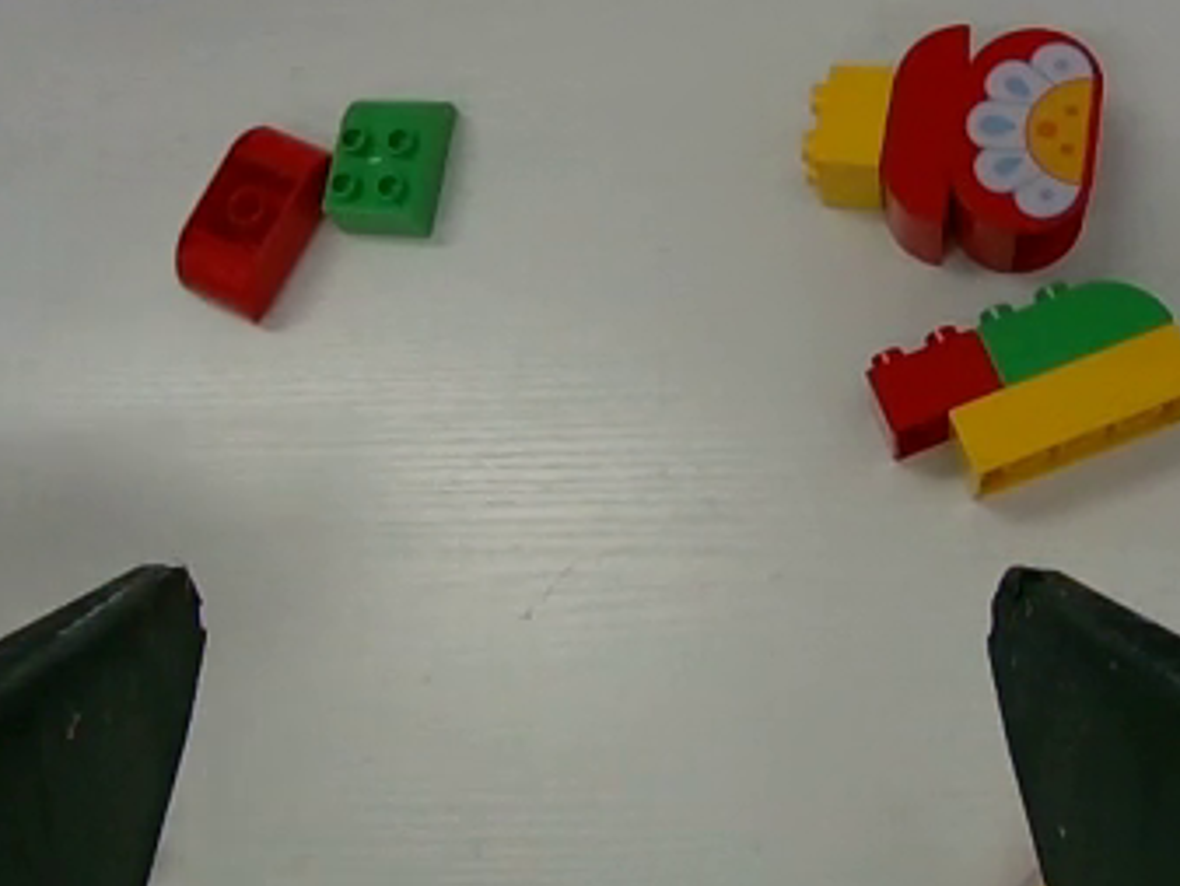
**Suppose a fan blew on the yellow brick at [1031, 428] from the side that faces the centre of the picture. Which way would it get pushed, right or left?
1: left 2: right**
2: right

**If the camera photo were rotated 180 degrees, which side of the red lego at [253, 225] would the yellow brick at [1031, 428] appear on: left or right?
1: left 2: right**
1: left

